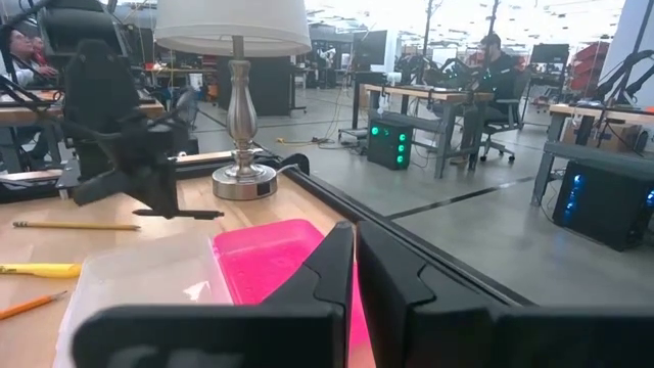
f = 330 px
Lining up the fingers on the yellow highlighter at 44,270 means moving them 34.2 cm to the left and 17.5 cm down.
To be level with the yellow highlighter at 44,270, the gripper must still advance 22.7 cm.
